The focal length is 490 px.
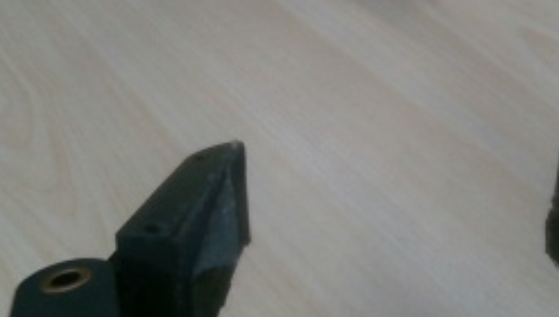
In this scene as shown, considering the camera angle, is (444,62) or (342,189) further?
(444,62)

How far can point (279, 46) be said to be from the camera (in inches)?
9.02

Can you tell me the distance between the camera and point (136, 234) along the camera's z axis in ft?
0.228

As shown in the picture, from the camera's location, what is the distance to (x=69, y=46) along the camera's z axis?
0.253m

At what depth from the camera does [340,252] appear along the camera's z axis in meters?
0.170

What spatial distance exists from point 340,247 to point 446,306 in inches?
1.59

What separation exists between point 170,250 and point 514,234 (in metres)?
0.134

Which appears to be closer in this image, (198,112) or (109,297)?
(109,297)

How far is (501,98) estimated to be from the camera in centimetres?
19.1

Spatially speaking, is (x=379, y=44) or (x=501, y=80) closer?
(x=501, y=80)

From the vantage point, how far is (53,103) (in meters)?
0.234

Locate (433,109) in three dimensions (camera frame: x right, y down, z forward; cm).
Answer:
(6.3, -2.0, 19.5)

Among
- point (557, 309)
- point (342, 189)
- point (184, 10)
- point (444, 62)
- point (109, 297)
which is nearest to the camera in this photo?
point (109, 297)

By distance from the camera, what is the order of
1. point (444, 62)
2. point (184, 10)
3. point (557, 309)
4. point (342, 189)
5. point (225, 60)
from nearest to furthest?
point (557, 309), point (342, 189), point (444, 62), point (225, 60), point (184, 10)

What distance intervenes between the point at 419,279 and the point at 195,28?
0.159 metres

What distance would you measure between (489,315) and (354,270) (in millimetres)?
46

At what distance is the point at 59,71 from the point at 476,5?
7.82 inches

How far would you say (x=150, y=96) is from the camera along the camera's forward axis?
226 millimetres

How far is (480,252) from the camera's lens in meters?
0.160

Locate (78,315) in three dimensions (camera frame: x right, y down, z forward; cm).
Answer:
(-2.3, 1.8, 6.3)

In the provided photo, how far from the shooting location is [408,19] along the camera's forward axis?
22.5 centimetres

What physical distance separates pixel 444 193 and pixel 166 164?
10.9 centimetres

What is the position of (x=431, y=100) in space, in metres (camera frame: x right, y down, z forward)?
(0.063, -0.024, 0.197)
